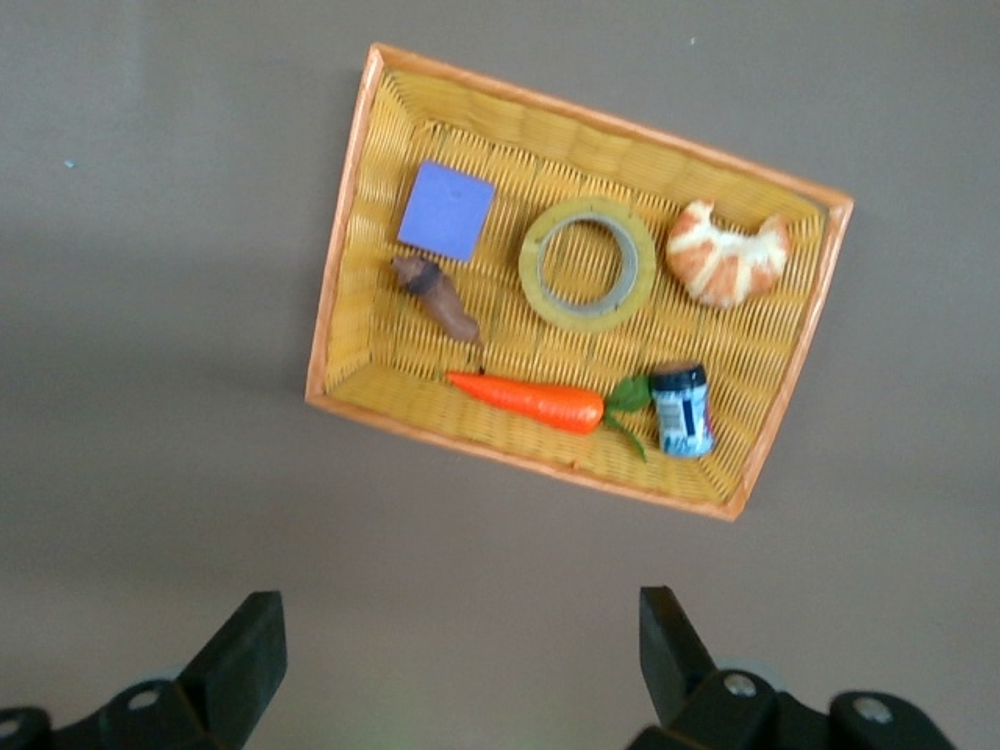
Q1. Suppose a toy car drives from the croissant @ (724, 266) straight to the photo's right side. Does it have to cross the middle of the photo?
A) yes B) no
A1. B

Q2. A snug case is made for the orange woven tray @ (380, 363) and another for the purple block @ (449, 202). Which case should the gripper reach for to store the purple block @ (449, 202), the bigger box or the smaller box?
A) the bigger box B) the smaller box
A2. B

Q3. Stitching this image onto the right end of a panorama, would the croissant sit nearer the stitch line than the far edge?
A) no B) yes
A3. A

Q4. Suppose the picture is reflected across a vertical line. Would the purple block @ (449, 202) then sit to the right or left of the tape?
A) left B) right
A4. B

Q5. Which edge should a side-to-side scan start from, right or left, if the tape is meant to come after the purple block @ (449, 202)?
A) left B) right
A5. A

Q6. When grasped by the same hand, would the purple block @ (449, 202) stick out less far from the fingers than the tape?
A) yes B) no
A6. A

